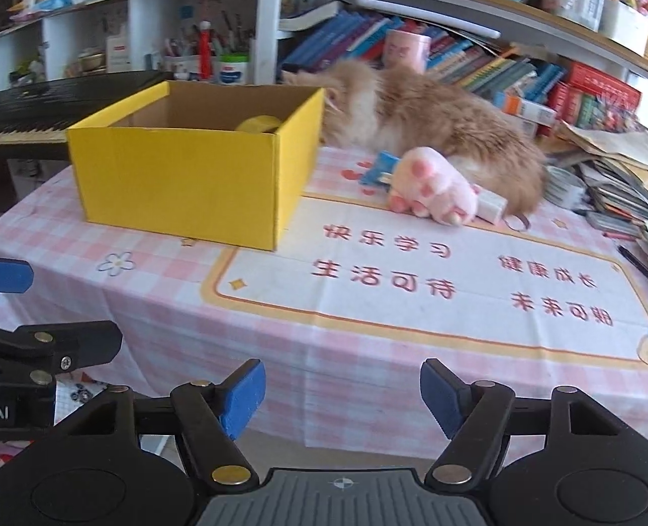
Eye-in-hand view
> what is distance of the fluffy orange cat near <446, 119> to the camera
Somewhere near 506 millimetres.
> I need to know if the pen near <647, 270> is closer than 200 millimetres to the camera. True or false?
false
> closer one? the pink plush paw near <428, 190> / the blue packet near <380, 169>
The pink plush paw.
